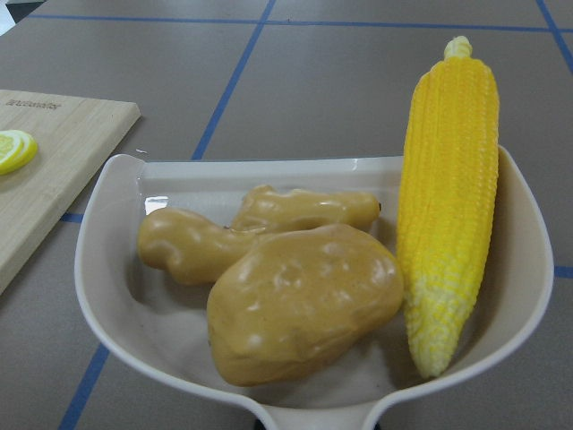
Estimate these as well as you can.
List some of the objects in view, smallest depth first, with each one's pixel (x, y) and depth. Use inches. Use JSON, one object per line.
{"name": "yellow lemon slice", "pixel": [17, 147], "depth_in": 15.3}
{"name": "wooden cutting board", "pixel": [74, 136], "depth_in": 16.7}

